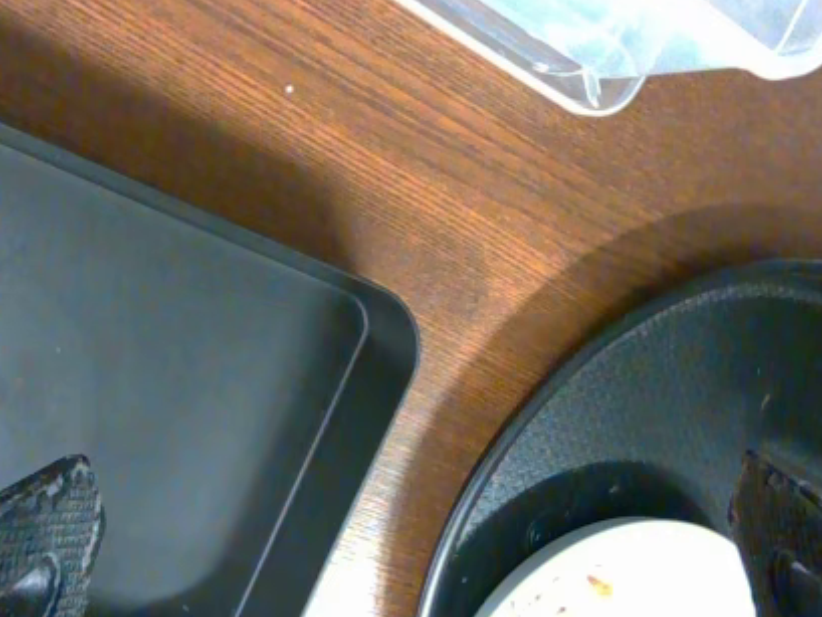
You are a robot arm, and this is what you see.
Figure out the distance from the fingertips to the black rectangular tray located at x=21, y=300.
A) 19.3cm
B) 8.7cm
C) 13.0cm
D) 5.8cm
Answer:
A) 19.3cm
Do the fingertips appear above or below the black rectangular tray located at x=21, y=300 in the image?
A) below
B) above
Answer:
A) below
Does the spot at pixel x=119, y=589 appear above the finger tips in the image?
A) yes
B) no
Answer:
B) no
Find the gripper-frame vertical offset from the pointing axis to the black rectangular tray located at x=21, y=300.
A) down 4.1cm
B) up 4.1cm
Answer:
A) down 4.1cm
